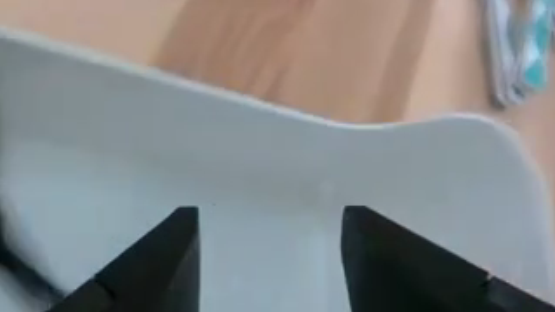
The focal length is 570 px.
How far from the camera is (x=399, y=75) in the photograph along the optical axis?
0.263 metres

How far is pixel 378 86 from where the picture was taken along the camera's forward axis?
0.832ft

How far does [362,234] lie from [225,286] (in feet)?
0.335

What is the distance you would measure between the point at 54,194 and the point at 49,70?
40 millimetres

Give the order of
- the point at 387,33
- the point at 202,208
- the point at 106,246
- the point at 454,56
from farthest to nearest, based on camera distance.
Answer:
the point at 454,56
the point at 387,33
the point at 202,208
the point at 106,246

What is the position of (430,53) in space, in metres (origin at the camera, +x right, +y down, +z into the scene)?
(0.073, -0.050, 0.279)

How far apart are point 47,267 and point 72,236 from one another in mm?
11

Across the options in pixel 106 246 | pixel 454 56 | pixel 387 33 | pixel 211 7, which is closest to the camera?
pixel 106 246

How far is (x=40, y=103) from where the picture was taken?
0.168 m

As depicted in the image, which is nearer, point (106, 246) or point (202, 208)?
point (106, 246)

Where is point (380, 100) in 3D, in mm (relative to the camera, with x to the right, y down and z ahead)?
(44, -25, 252)

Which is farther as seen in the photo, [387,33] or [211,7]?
[387,33]

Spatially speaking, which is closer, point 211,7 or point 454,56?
point 211,7

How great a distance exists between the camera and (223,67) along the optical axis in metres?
0.210

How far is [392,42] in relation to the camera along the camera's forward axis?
10.48 inches

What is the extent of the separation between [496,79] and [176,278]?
0.840 feet

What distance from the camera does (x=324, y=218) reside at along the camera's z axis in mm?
218

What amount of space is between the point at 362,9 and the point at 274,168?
96 mm

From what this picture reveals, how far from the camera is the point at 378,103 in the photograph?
25.1 cm

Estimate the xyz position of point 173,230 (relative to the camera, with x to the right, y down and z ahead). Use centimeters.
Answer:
(-1.7, 1.2, 9.2)

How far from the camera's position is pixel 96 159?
17.4 cm

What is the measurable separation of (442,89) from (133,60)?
0.509 feet

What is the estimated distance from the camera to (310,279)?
209mm
